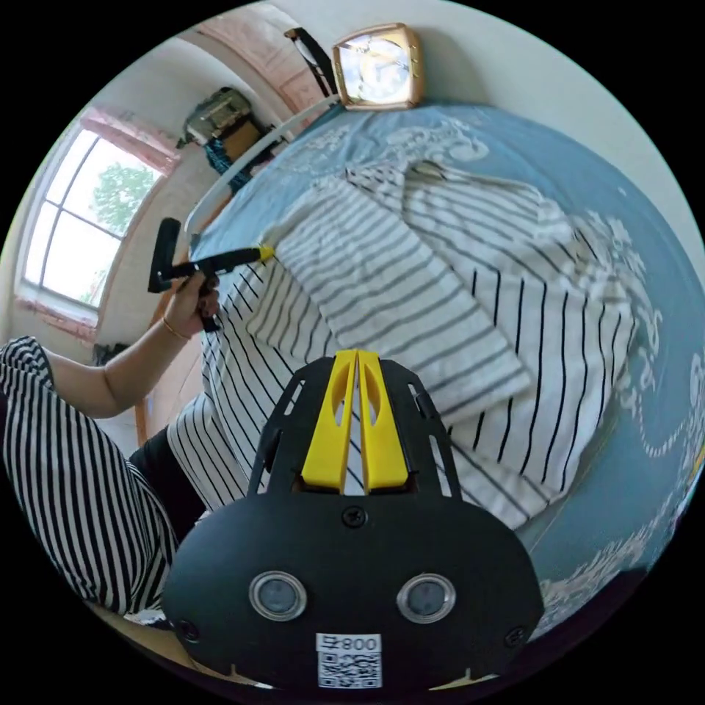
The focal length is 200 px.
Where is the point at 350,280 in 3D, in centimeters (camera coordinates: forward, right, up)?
(29.6, -0.8, 11.5)

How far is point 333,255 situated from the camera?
1.057ft

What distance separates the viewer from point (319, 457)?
0.065 m

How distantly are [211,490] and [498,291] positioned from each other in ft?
2.017

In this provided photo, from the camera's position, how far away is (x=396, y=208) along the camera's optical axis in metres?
0.306

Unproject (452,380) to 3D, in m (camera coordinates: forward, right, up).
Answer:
(0.210, 0.107, -0.025)

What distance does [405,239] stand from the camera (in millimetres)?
276

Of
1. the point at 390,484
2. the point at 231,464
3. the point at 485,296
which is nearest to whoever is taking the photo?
the point at 390,484

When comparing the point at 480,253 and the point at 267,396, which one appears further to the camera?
the point at 267,396

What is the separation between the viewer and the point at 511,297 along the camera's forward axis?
0.198 m

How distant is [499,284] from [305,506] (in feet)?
0.925

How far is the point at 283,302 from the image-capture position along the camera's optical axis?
349mm

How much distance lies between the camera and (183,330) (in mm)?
330

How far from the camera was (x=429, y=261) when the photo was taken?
0.252 m

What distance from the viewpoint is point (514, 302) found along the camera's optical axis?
0.643 ft

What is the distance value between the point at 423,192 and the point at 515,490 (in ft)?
1.545

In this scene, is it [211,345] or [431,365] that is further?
[211,345]

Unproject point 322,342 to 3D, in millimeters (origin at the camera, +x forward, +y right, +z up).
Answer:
(296, -50, 21)

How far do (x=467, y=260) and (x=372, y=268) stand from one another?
0.135 m

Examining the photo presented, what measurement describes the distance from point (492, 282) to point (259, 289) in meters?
0.419

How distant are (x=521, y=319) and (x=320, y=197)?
1.542 ft

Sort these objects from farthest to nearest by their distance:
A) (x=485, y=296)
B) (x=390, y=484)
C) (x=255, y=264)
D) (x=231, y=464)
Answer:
1. (x=255, y=264)
2. (x=231, y=464)
3. (x=485, y=296)
4. (x=390, y=484)
